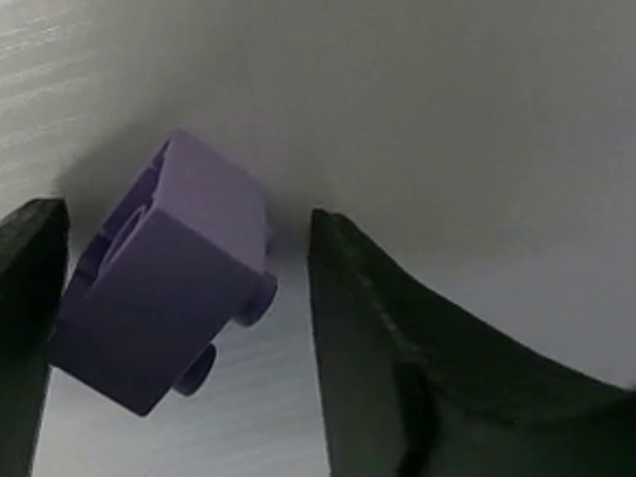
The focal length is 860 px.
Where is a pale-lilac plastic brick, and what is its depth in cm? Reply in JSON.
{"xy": [169, 270], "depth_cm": 12.5}
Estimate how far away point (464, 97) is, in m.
0.143
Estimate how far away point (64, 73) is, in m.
0.146
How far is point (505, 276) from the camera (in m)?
0.155
